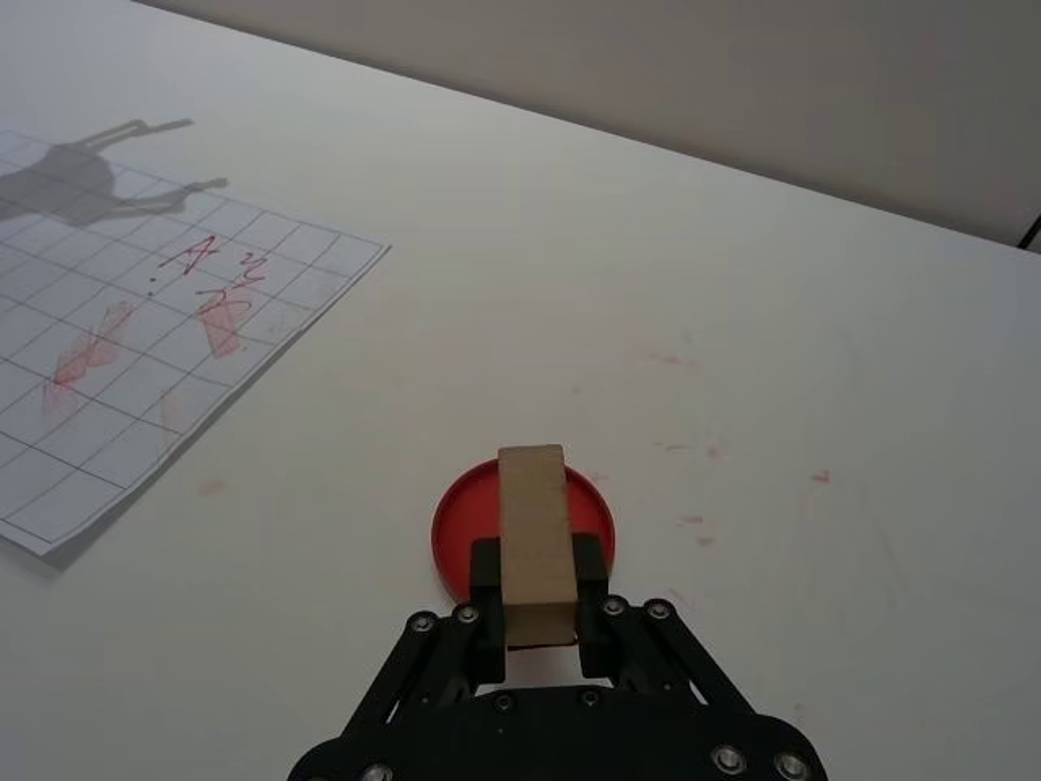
need width of the stamp near (535, 545) -> 0.7 in
what's the real distance the stamp near (535, 545) to the white table near (783, 308) -> 9.0 in
Next: overall length of the stamp near (535, 545). -> 2.0 in
Please tell me the depth of the white table near (783, 308) as seen from the camera. -> 12.9 in
